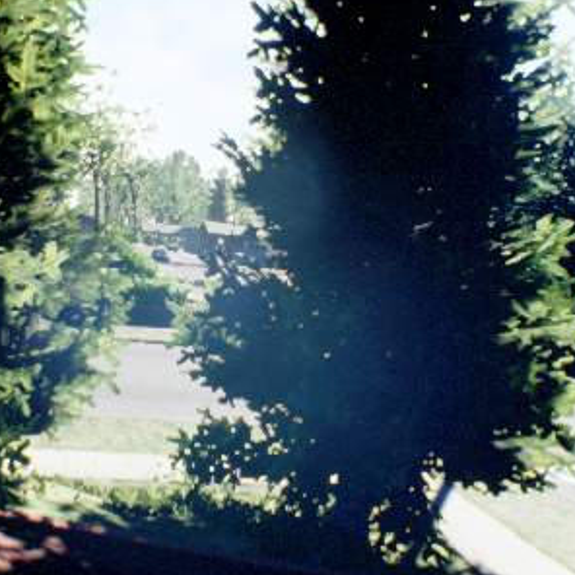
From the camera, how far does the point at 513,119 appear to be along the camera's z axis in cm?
690

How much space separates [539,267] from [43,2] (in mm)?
5706

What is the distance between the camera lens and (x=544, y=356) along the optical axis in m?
7.71

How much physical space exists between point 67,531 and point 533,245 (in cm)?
540

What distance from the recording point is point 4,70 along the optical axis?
626cm

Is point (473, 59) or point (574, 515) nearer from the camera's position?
point (473, 59)

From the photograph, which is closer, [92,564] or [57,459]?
[92,564]

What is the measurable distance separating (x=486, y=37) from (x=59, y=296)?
18.5 ft

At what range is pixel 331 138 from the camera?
23.3ft

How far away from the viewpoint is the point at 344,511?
8444mm

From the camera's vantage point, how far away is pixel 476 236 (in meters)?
7.53

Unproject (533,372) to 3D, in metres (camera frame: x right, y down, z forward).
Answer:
(2.25, 0.76, 6.38)

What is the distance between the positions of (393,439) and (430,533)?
3.08ft

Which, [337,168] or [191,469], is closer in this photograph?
[337,168]

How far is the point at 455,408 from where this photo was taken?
22.6ft

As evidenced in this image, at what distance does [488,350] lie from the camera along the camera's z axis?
7.22 m

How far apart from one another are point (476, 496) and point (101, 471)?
19.9ft

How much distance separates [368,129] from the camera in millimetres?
7338

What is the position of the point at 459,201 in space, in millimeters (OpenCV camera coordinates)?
(1888, -1012, 7376)

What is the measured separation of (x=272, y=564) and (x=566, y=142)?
34091 millimetres

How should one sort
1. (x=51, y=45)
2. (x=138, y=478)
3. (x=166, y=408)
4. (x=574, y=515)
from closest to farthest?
(x=51, y=45) → (x=138, y=478) → (x=574, y=515) → (x=166, y=408)

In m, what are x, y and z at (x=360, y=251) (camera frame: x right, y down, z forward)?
(0.84, -0.47, 7.91)

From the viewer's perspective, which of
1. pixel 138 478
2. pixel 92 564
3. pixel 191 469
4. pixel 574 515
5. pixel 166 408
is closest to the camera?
pixel 92 564
